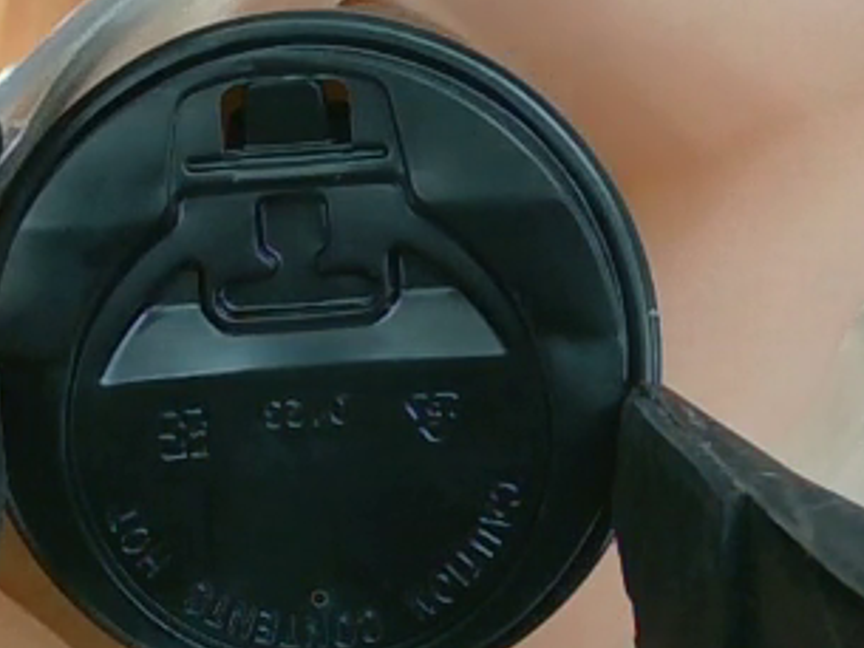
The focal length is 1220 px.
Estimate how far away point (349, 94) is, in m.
0.144
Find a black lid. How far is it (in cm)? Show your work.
Pixel: (313, 338)
Edge pixels: (6, 433), (647, 278)
Apparent span = √((647 − 6)² + (433 − 278)²) = 659 px
True span ≈ 7.9 cm
Distance = focal length × true span ÷ apparent span = 1220 × 7.9 ÷ 659 = 14.6 cm
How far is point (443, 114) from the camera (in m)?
0.143
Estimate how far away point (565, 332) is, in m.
0.144
